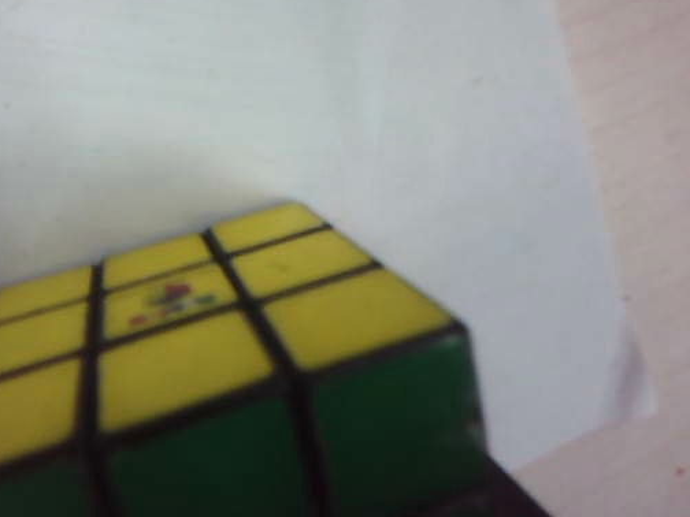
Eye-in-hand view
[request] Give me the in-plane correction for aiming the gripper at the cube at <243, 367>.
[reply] Right: 0.7 cm, up: 3.1 cm
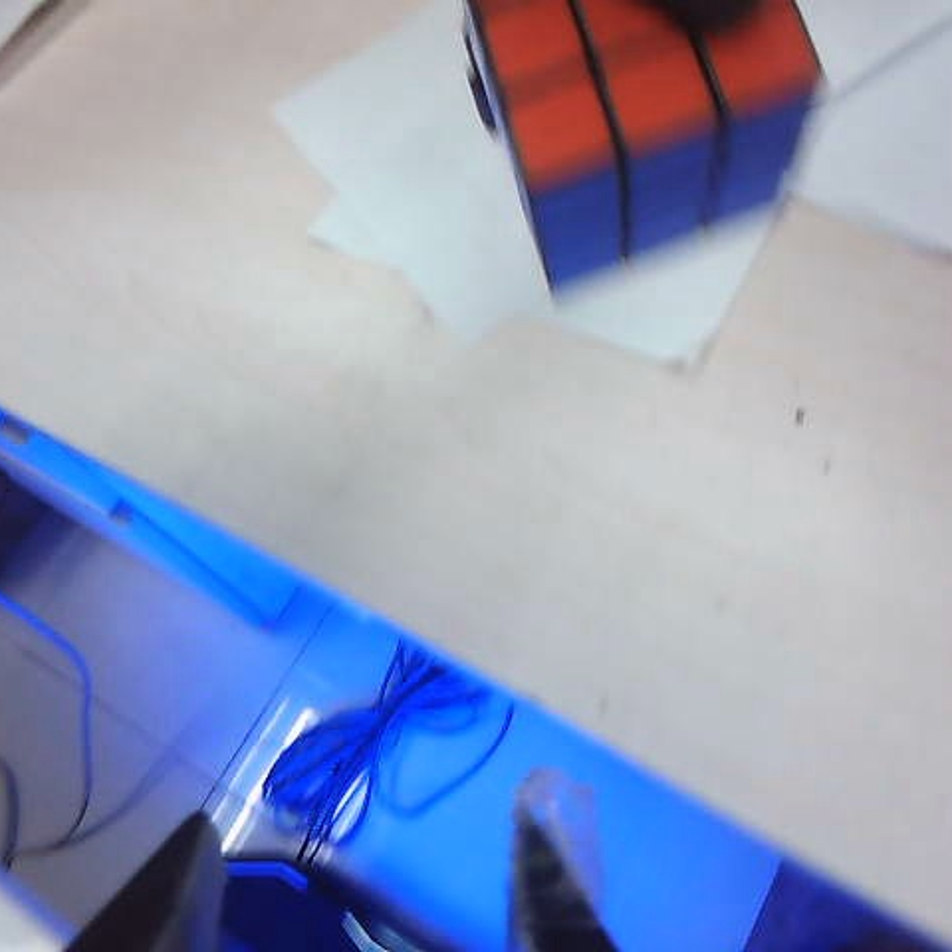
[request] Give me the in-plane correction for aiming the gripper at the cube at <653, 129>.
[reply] Right: 4.6 cm, up: 4.7 cm
